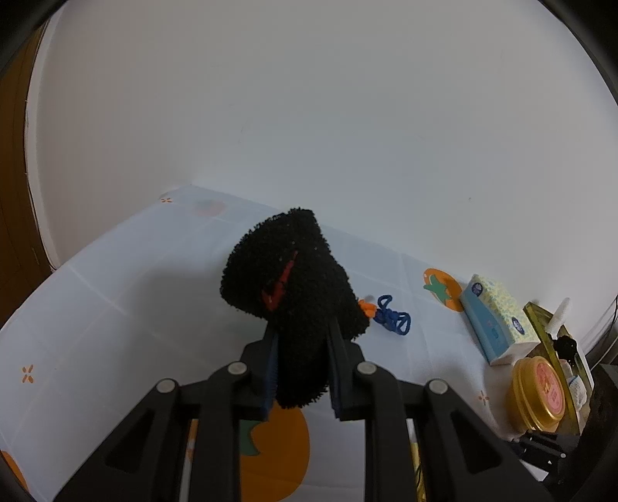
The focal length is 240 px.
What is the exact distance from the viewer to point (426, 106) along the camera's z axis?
0.241 meters

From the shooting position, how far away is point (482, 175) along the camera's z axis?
0.879ft

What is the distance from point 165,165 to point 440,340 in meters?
0.507

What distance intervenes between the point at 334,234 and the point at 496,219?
283 mm

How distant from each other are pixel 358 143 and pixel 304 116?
0.277ft

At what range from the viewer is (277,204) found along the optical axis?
0.369 m

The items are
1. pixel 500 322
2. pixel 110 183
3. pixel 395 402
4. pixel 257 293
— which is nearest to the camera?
pixel 395 402

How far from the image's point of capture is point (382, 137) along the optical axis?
11.16 inches

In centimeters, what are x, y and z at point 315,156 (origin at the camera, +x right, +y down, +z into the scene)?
(1.4, -14.8, 31.7)

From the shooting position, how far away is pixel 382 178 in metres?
0.315

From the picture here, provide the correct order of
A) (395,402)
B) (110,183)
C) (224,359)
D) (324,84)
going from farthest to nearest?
1. (110,183)
2. (324,84)
3. (224,359)
4. (395,402)

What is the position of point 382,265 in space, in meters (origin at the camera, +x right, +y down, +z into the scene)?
(0.109, 0.008, 0.323)

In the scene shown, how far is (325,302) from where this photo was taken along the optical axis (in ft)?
0.340

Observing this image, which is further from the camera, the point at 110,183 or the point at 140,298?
the point at 110,183

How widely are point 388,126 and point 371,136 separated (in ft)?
0.097

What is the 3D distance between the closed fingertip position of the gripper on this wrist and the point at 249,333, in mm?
72

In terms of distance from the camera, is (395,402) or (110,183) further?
(110,183)

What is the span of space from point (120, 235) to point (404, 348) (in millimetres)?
337

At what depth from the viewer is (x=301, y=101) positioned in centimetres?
27.5

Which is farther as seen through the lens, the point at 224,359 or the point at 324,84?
the point at 324,84

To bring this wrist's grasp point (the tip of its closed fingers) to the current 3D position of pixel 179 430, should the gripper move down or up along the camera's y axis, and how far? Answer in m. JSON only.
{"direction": "down", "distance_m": 0.019}

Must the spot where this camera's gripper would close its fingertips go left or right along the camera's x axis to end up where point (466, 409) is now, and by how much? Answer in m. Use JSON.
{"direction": "right", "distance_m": 0.050}

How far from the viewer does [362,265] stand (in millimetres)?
306

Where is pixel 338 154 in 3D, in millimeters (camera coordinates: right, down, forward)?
(46, -149, 309)

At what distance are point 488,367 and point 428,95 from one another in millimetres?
366

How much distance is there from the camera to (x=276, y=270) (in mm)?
105

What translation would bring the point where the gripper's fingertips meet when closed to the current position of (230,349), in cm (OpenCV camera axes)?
(-5.7, 3.4, 3.3)
